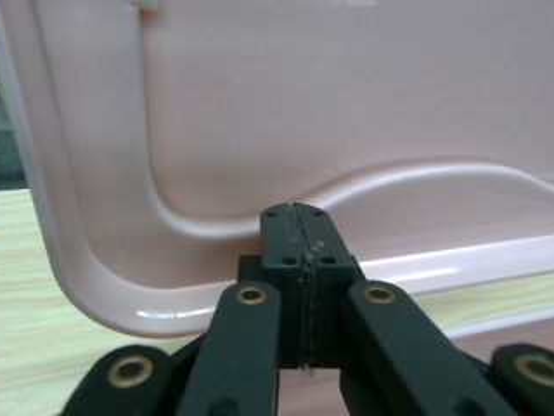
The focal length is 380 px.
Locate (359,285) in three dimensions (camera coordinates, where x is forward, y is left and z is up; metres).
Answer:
(0.076, -0.016, -0.015)

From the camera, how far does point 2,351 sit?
0.208m

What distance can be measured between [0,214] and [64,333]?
0.401ft

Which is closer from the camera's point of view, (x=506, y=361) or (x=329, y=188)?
(x=506, y=361)

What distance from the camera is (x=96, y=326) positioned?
0.227m

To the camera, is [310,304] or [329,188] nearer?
[310,304]

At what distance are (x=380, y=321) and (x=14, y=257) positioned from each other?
27.4 centimetres

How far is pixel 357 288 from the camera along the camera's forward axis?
7.5cm

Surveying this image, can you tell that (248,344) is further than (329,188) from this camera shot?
No

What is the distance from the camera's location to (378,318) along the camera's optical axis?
0.066 meters

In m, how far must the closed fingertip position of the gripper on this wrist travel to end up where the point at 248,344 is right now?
0.057

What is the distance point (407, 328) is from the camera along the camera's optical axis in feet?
0.207

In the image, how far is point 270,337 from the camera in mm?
61

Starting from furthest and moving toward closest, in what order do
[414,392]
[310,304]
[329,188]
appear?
[329,188] → [310,304] → [414,392]

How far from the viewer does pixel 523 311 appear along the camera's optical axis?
0.284m

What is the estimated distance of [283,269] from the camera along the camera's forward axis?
8.1 cm

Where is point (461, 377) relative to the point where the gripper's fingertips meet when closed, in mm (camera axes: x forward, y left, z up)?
(-62, -21, -16)

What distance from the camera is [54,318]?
0.227 metres

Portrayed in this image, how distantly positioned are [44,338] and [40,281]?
0.043 meters

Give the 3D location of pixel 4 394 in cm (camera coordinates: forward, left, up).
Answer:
(19.4, 14.6, -10.0)

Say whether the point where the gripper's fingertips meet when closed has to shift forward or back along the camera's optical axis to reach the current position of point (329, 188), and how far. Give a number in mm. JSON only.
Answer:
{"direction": "forward", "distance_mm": 27}

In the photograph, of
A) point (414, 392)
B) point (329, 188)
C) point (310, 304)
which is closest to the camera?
point (414, 392)

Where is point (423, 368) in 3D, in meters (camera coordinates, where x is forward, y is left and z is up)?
(0.054, -0.021, -0.023)

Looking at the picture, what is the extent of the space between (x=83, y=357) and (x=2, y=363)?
44 millimetres

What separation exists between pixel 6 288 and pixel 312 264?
242mm
